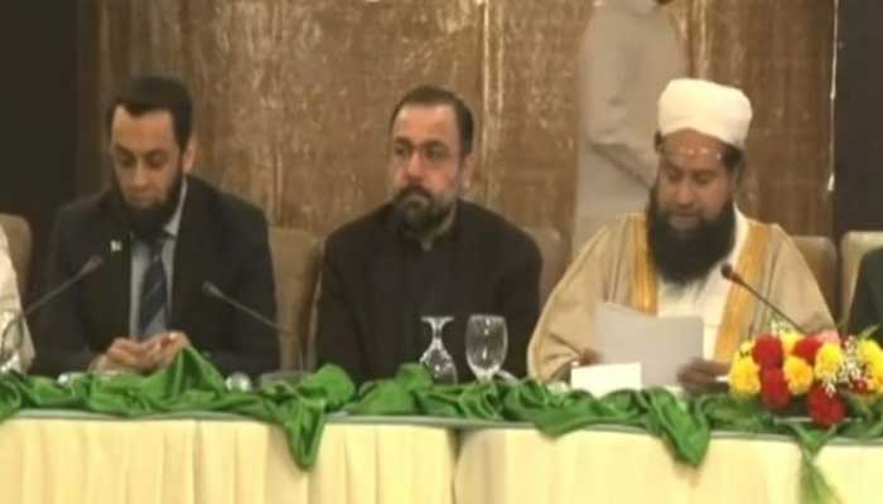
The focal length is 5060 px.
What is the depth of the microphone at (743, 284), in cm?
1105.1
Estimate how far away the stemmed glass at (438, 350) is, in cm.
1112.8
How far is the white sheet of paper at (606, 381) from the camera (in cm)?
1049.3
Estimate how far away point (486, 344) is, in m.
10.719
